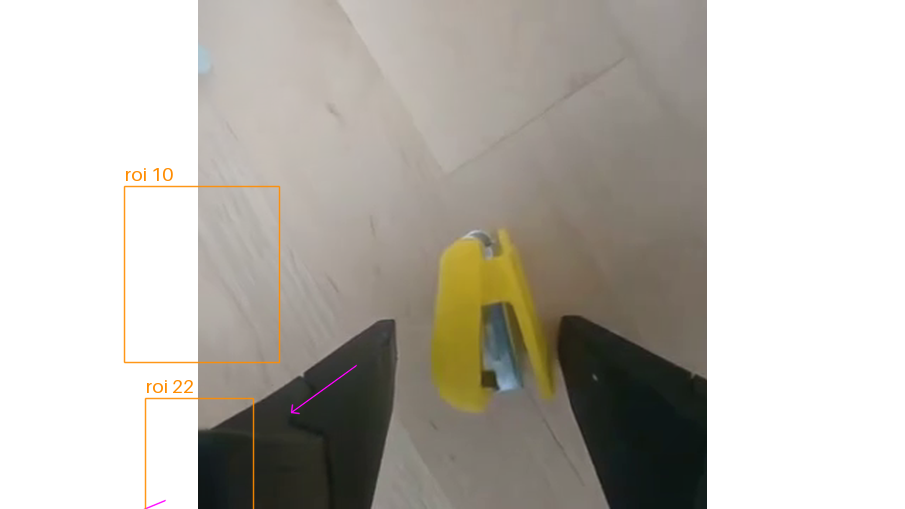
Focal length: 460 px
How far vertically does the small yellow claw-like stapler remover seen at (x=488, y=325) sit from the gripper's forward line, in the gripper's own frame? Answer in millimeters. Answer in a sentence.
In the eye-in-hand camera, the up/down gap between the gripper's aim and the small yellow claw-like stapler remover seen at (x=488, y=325) is 5 mm up.

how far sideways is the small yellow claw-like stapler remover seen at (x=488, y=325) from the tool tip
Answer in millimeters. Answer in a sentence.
Relative to the jaws, the side-to-side position of the small yellow claw-like stapler remover seen at (x=488, y=325) is 2 mm to the right.

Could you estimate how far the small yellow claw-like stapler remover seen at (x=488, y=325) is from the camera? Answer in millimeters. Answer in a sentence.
The small yellow claw-like stapler remover seen at (x=488, y=325) lies at roughly 103 mm from the camera.

